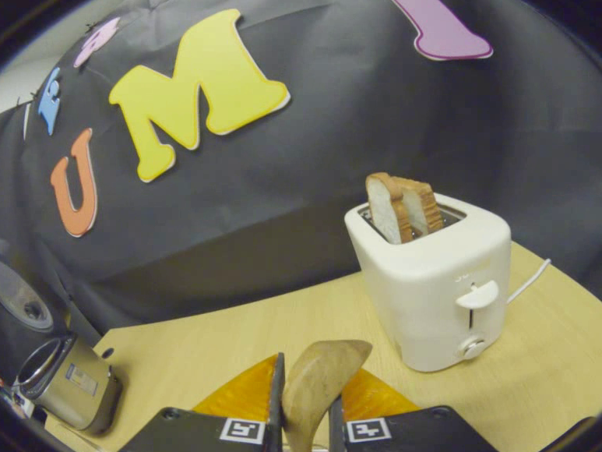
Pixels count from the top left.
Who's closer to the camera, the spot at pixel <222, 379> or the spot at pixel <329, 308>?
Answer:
the spot at pixel <222, 379>
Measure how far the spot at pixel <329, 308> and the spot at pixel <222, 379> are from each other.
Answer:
around 21.3 centimeters
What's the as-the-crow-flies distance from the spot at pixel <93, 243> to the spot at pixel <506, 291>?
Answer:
around 83.7 centimeters
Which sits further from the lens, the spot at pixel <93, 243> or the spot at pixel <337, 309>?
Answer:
the spot at pixel <93, 243>
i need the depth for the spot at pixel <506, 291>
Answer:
around 17.4 centimeters
